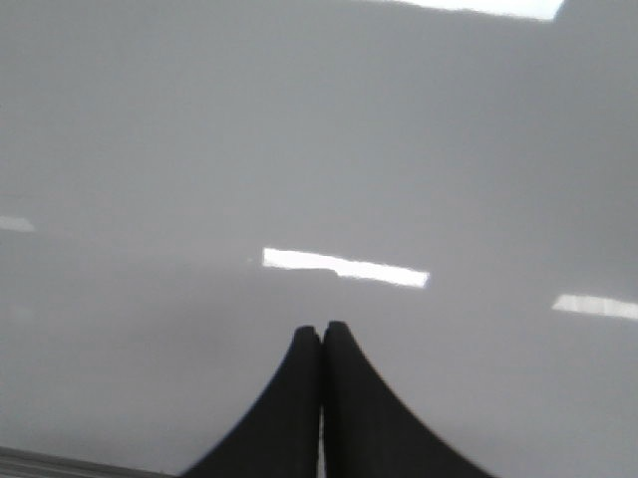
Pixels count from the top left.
1. Please tell me the depth of point x=58, y=350 as seen from the camera.
The depth is 190 mm.
2. Please tell me the depth of point x=375, y=31 as seen from the camera.
The depth is 206 mm.
3. Please tell me the depth of point x=123, y=22 as seen from the camera.
The depth is 202 mm.
